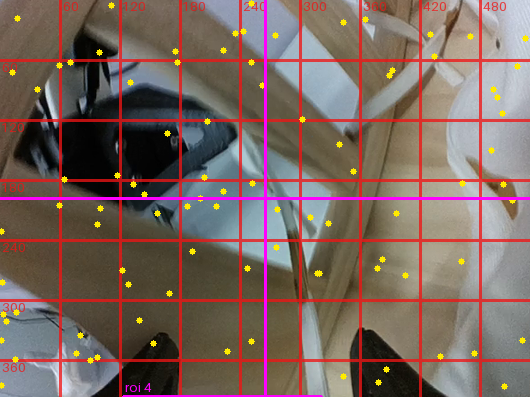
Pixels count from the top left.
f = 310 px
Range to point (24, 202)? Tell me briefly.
In this image, the depth of point (24, 202) is roughly 6.2cm.
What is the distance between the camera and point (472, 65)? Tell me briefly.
From the lens, point (472, 65) is about 15.6cm away.
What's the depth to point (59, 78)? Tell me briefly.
The range from the camera to point (59, 78) is 14.3cm.
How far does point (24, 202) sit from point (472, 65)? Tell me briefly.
The straight-line distance between point (472, 65) and point (24, 202) is 23.4cm.
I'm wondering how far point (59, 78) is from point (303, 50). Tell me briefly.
distance from point (303, 50) to point (59, 78) is roughly 40.8cm
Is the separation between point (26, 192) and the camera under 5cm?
No
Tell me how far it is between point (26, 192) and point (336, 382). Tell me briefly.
The straight-line distance between point (26, 192) and point (336, 382) is 17.4cm.
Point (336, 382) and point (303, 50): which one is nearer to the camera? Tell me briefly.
Depth-wise, of point (336, 382) and point (303, 50), the nearer is point (336, 382).
